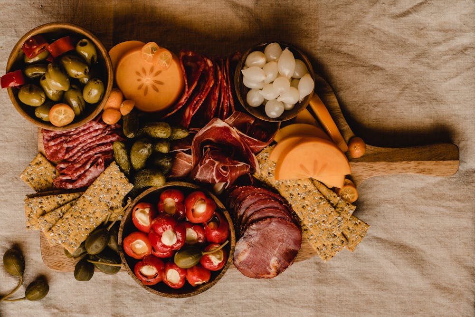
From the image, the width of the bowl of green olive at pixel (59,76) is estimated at 10.8cm.
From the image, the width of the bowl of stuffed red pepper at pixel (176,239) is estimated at 11.9cm.
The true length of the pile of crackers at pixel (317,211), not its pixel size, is 14.8cm.
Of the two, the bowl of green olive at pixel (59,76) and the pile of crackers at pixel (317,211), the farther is the pile of crackers.
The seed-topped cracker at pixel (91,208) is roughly 3.5cm across.
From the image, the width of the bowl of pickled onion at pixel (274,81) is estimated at 8.3cm.
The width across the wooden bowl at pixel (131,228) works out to 12.0cm.
